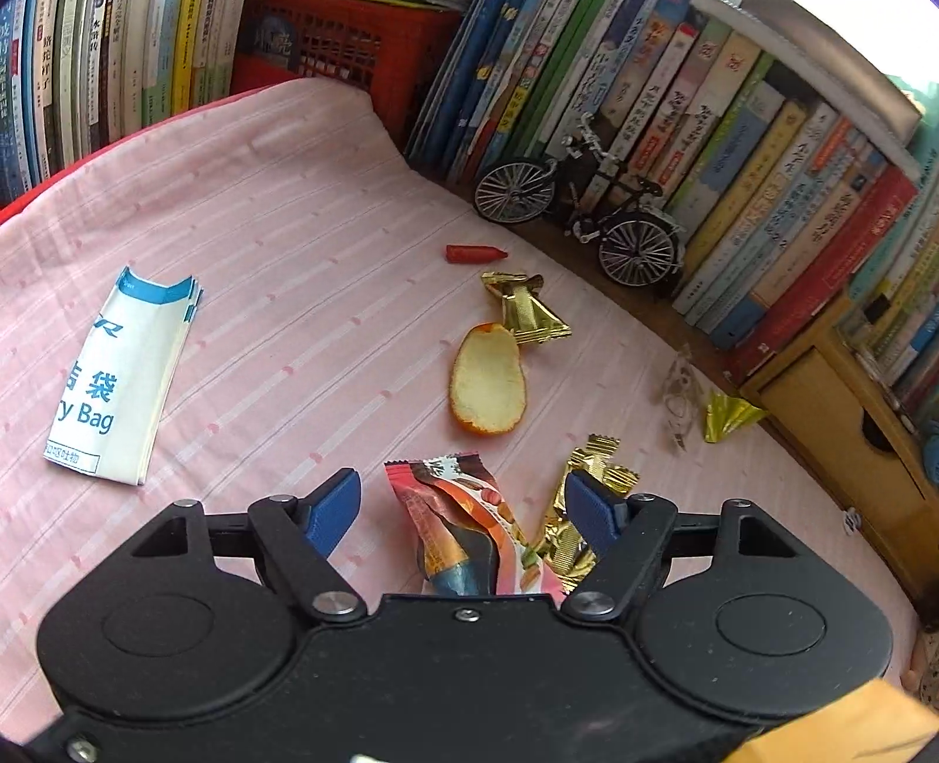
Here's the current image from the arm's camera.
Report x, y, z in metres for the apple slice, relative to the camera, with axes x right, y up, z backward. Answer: (0.011, -0.005, -0.233)
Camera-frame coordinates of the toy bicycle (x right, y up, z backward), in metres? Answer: (0.141, 0.099, -0.327)
